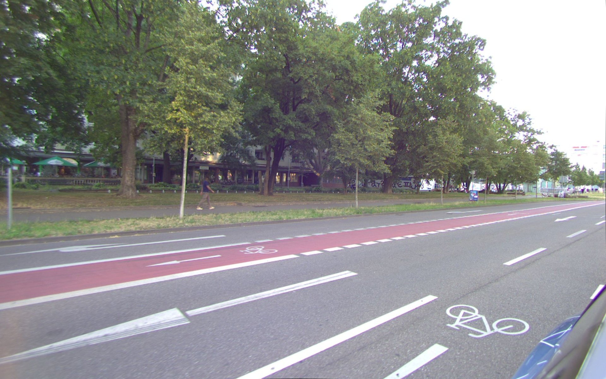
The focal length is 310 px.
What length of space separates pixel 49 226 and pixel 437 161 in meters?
24.2

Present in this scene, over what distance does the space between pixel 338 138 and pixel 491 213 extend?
32.1 feet

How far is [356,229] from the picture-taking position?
10835 mm

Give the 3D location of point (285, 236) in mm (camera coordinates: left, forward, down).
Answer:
(394, 9074, 1416)

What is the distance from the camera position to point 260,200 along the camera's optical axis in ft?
64.8

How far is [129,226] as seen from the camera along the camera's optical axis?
388 inches

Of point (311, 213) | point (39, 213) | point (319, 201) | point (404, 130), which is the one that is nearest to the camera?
point (39, 213)

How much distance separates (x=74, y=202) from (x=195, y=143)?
293 inches

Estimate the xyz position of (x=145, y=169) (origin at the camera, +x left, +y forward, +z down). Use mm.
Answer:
(24787, 50785, -2520)

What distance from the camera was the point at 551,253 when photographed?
7368mm

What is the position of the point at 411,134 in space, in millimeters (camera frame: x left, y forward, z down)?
(-9553, 26660, -4214)

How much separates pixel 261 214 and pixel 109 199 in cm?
787

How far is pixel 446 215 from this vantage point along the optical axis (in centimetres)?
1689

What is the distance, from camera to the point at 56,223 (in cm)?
989

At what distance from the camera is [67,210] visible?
12960 mm

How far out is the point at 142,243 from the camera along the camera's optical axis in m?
7.87

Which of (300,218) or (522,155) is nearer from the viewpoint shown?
(300,218)

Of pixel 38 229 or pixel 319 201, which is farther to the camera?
pixel 319 201

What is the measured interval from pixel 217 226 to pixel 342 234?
443 centimetres

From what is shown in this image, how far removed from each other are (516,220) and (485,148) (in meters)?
19.8

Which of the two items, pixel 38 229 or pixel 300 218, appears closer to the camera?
pixel 38 229

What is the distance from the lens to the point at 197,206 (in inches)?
617

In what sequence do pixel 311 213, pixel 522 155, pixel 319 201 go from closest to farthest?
pixel 311 213 < pixel 319 201 < pixel 522 155
